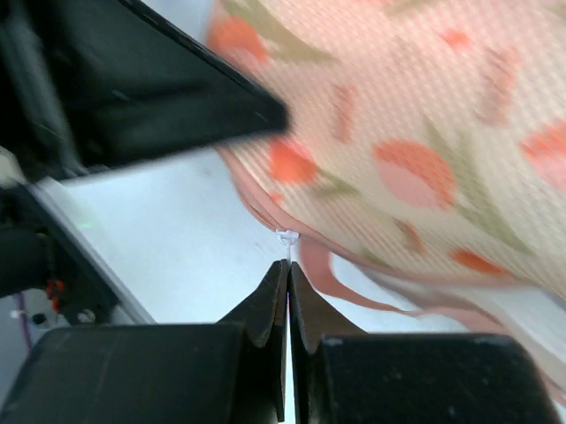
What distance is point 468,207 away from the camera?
114 millimetres

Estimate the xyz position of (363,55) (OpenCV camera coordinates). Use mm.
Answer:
(25, -55, 117)

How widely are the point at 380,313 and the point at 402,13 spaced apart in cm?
16.0

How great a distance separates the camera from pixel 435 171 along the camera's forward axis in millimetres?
115

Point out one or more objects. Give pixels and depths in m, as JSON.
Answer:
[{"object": "bag", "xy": [424, 132], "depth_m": 0.113}]

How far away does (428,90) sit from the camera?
11.0 centimetres

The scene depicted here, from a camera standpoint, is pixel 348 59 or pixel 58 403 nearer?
pixel 58 403

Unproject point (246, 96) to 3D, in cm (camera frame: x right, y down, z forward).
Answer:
(-1.7, -4.7, 13.5)

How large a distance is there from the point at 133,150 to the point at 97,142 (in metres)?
0.012

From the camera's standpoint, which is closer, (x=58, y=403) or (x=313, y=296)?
(x=58, y=403)

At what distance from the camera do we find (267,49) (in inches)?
5.40

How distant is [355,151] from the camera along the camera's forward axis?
0.418 feet

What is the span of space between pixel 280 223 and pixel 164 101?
0.213ft

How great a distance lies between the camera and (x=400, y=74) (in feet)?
0.371

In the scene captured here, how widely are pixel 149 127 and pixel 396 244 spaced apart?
0.102 meters

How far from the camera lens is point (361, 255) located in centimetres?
14.0

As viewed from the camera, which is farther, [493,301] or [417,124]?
[493,301]

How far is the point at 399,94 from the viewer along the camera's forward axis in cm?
11.5
